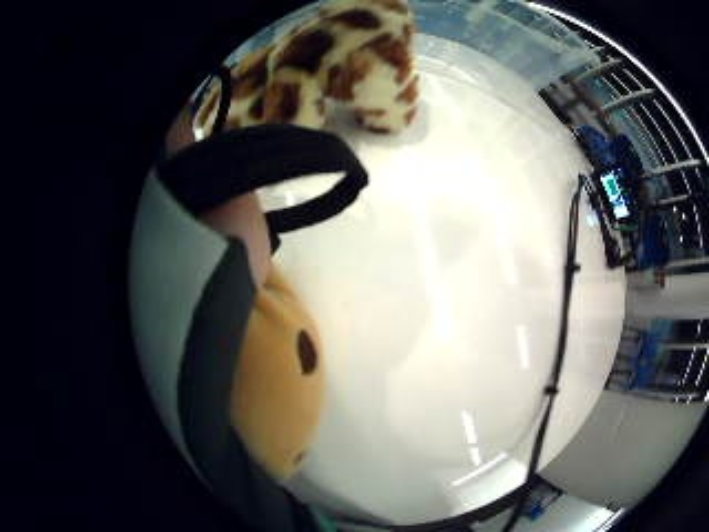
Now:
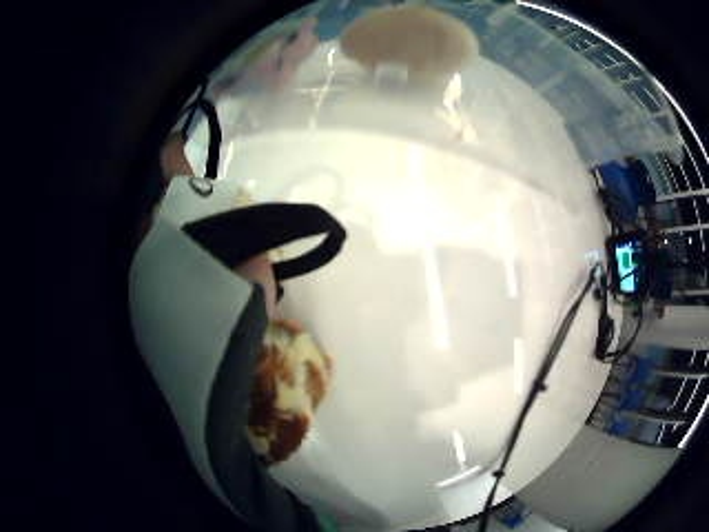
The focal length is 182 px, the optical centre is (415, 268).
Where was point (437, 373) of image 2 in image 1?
[448, 159]
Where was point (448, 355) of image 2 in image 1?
[454, 150]
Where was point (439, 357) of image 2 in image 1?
[447, 149]
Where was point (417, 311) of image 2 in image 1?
[426, 123]
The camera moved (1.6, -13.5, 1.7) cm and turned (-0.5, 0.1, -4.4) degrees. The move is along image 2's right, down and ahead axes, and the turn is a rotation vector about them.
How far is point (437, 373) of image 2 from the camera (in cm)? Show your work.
Same point in image 1: (448, 159)
Lens distortion: too large to triangulate
Depth: about 9.3 cm
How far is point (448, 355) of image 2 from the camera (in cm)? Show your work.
Same point in image 1: (454, 150)
Lens distortion: too large to triangulate
Depth: about 9.6 cm
